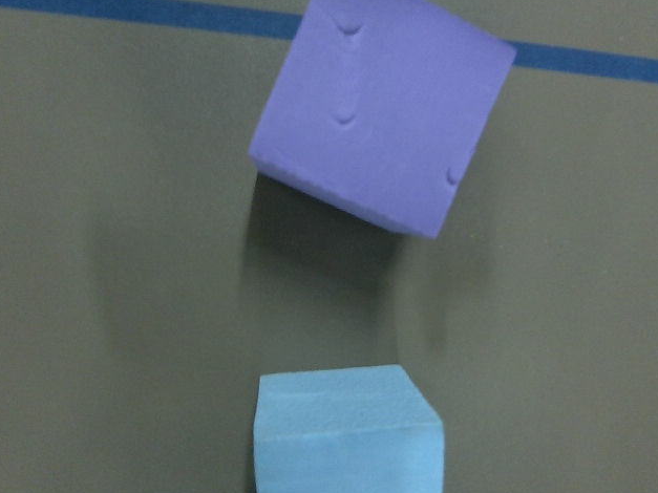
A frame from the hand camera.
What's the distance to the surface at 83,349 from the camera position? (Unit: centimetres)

About 19.4 cm.

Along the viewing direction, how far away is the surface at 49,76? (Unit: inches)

About 7.3 in.

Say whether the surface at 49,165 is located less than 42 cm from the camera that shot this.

Yes.

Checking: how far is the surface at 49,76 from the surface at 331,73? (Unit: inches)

About 4.7 in.

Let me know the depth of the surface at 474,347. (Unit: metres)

About 0.212 m.

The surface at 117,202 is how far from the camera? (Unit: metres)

About 0.191 m.

